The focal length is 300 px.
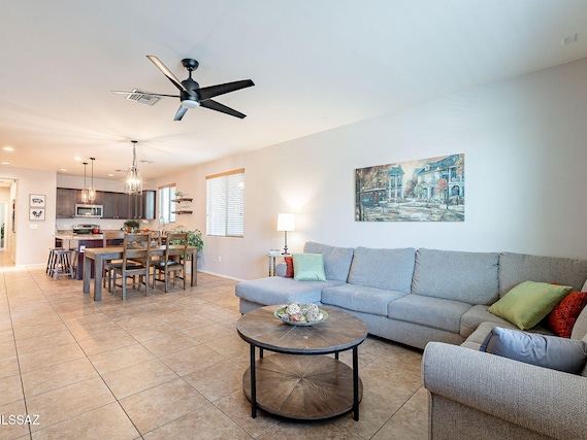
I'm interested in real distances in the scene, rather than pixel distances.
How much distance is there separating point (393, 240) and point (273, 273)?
214cm

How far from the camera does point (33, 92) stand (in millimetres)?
3110

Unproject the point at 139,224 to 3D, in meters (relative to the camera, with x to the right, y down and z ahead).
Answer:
(-5.05, 0.14, 9.58)

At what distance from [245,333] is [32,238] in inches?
344

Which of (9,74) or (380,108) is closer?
(9,74)

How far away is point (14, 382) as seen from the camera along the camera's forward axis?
214 centimetres

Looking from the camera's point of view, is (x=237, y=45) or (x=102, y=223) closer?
(x=237, y=45)

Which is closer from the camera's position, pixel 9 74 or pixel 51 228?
pixel 9 74

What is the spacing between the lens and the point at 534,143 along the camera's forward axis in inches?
117

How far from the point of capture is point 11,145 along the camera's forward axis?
5193 mm

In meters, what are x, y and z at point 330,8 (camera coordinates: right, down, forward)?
(0.24, -1.41, 2.01)

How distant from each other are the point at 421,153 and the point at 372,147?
65 centimetres

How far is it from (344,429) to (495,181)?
275cm

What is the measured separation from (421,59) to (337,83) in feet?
2.57

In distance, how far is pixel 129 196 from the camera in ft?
30.4

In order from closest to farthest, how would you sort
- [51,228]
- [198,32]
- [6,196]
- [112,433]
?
[112,433]
[198,32]
[51,228]
[6,196]

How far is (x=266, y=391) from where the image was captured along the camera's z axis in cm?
205

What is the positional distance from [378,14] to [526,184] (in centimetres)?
218

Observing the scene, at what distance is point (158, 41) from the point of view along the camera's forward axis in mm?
2293

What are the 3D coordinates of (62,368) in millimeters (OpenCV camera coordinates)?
(-1908, 1224, 2384)

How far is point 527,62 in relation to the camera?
2.78 m

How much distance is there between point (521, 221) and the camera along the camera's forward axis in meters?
3.03

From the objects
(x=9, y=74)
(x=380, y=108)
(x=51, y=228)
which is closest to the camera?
(x=9, y=74)
